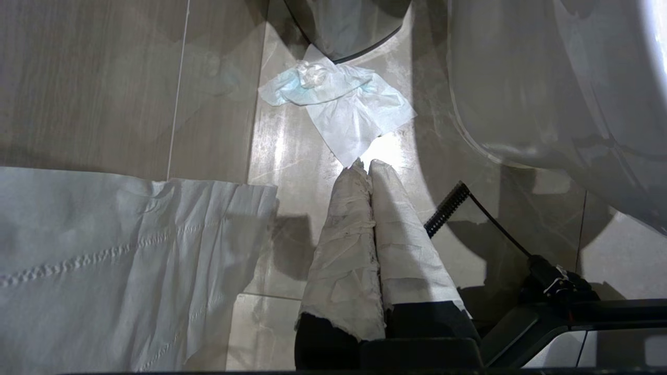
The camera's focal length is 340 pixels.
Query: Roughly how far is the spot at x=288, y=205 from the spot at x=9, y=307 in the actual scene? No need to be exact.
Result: ~53 cm
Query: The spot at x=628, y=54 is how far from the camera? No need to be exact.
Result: The depth is 20 cm.
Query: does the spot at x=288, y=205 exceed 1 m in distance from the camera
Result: no
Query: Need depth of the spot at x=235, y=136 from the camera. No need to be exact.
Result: It's about 53 cm away.
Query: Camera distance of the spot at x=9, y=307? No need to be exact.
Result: Looks like 7 cm.
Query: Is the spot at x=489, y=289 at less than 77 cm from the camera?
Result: yes
